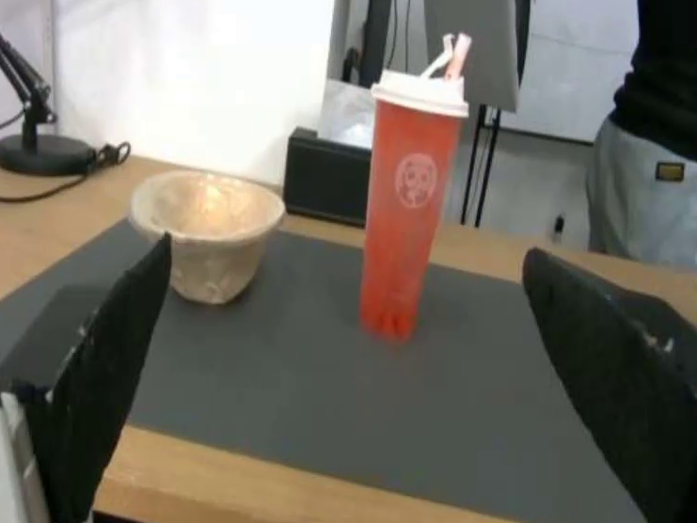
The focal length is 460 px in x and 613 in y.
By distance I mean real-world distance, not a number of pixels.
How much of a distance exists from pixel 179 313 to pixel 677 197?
1094mm

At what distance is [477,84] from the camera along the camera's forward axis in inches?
76.32

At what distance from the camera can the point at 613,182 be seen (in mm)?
1175

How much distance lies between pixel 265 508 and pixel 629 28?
119.36 inches

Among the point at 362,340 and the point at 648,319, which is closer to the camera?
the point at 648,319

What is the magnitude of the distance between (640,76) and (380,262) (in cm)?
101.9

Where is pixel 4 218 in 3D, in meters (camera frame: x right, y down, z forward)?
(-0.420, -0.039, 0.514)

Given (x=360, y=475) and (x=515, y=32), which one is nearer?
(x=360, y=475)

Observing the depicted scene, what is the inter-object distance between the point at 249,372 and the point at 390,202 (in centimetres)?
16.8

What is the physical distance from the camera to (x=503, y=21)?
1.711m

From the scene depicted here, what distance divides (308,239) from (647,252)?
87.6 cm

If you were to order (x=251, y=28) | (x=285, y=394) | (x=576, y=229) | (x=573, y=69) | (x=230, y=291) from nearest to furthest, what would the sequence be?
1. (x=285, y=394)
2. (x=230, y=291)
3. (x=251, y=28)
4. (x=573, y=69)
5. (x=576, y=229)

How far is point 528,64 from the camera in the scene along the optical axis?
272.4 cm

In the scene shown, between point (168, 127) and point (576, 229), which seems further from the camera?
point (576, 229)

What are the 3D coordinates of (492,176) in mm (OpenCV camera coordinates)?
(926, -419, 3051)

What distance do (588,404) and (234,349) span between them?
1.054ft

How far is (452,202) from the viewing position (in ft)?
9.987

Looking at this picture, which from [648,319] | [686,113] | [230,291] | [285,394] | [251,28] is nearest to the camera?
[648,319]

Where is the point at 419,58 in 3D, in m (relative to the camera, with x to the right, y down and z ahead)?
(0.435, -0.950, 2.879)

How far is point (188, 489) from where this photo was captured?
0.262 metres

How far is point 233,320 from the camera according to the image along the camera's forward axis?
0.427m

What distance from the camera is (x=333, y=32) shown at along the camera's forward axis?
2.867ft

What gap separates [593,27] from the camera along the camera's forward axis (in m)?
2.633
